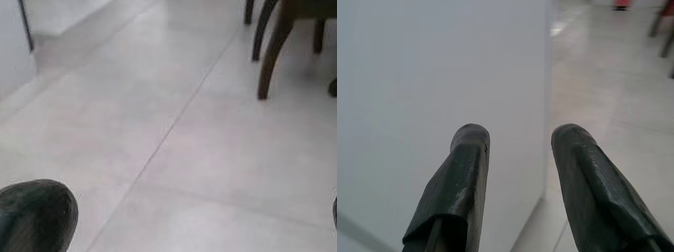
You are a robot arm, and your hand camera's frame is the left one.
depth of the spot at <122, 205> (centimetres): 109.0
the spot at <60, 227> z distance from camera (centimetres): 9.6
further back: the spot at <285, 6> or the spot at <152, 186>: spot at <285, 6>
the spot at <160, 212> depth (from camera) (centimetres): 107.0
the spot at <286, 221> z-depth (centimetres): 103.5
